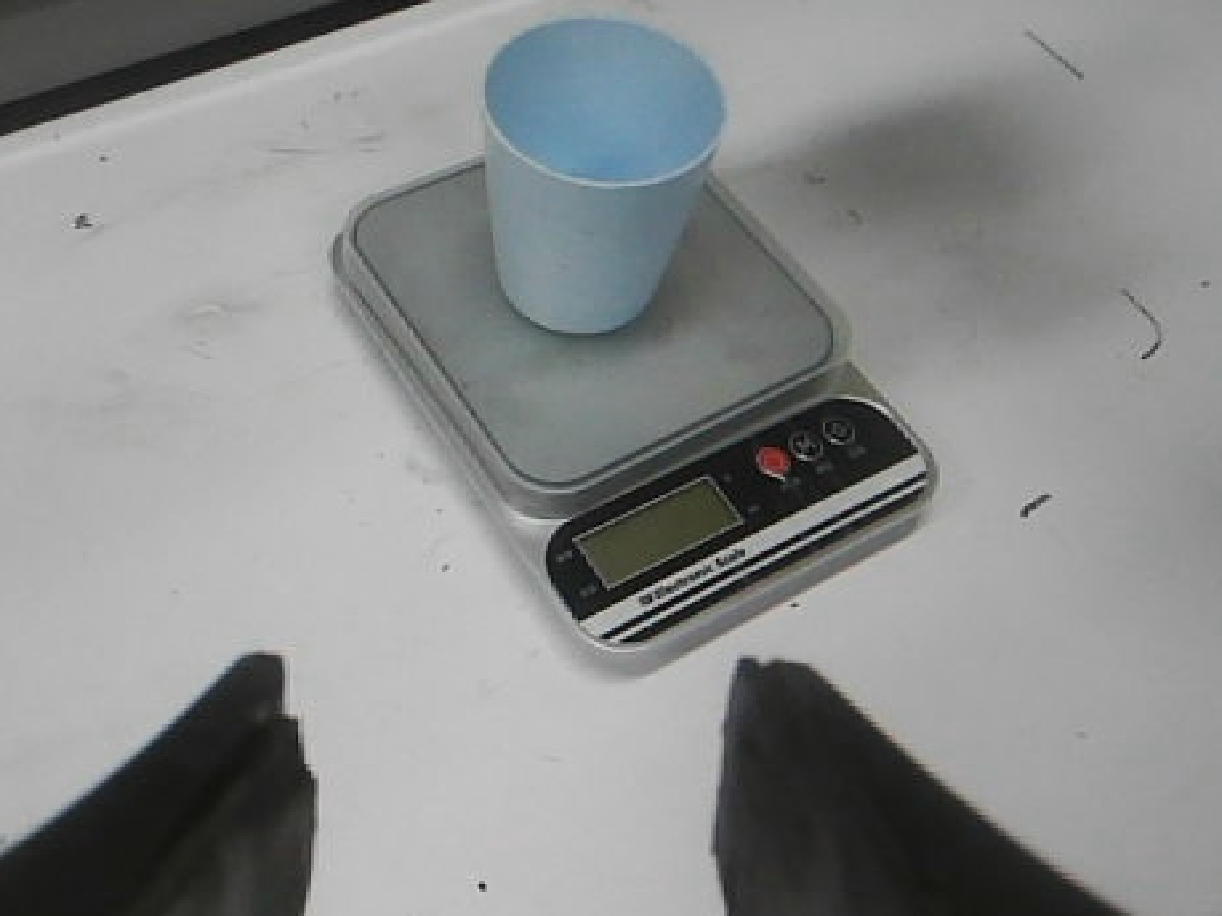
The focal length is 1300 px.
> For a 100 mm opening, is the cup narrow enough?
Yep
> What is the real-world size of the cup at its longest in millimetres? Roughly is fine.
99 mm
> I need the actual distance from the scale @ (680, 467) to the cup @ (603, 110), not the on-screen one. In millimetres, please. Roughly is fine.
121 mm
